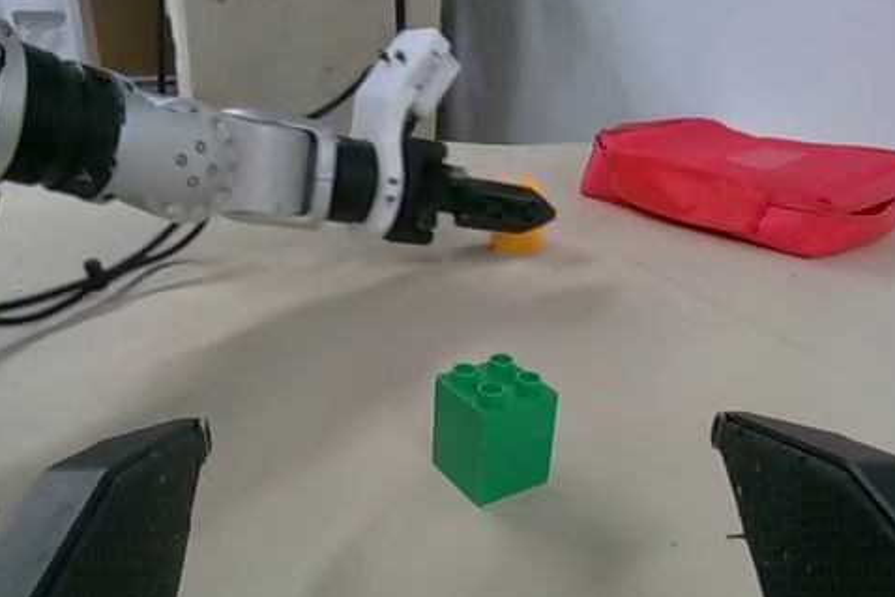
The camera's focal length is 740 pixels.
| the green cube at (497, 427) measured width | 44 millimeters |
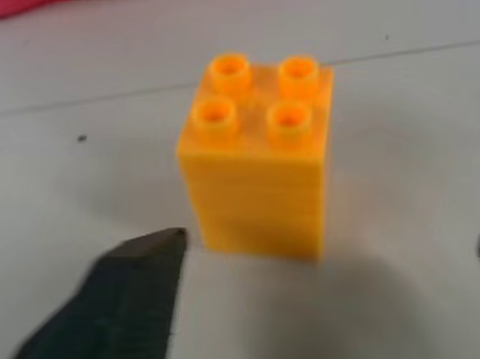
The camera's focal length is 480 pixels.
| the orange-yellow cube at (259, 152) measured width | 34 millimeters |
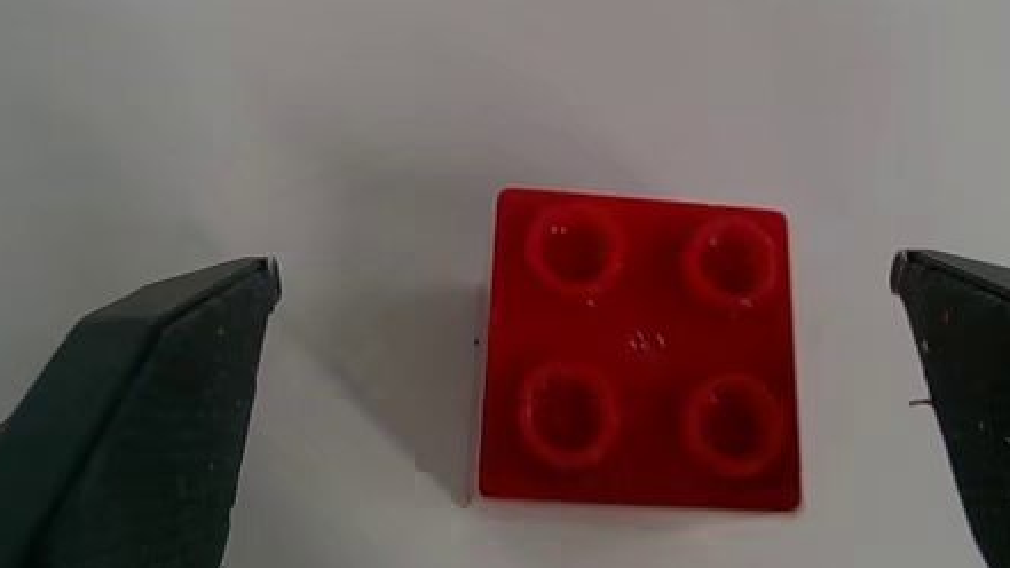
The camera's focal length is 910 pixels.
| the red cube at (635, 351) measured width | 33 millimeters |
